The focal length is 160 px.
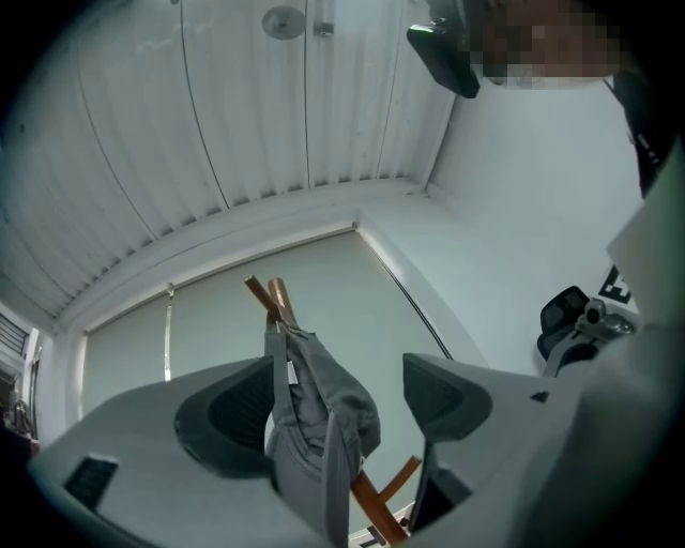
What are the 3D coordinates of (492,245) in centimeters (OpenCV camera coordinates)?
(144.6, -27.8, 123.1)

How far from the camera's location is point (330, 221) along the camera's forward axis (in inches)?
55.80

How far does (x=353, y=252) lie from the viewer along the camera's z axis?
53.41 inches

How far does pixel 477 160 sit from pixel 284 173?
5.730ft

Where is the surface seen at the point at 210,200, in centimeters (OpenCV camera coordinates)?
(-111.4, -61.6, 105.8)

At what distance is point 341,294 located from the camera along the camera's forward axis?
1.12 m

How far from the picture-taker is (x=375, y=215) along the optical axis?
4.341 feet

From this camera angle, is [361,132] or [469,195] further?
[469,195]

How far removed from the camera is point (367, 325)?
1006 mm

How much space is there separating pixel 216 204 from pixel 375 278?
1469 millimetres

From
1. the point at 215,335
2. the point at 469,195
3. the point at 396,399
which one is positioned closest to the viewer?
the point at 396,399

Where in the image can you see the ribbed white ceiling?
(214,130)

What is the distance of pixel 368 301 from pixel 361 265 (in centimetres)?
31.0

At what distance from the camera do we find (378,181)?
154.8cm

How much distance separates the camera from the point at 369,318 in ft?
3.39

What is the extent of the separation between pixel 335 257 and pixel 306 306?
0.47 m

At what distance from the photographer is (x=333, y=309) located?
1.05m

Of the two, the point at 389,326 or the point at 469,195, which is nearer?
the point at 389,326
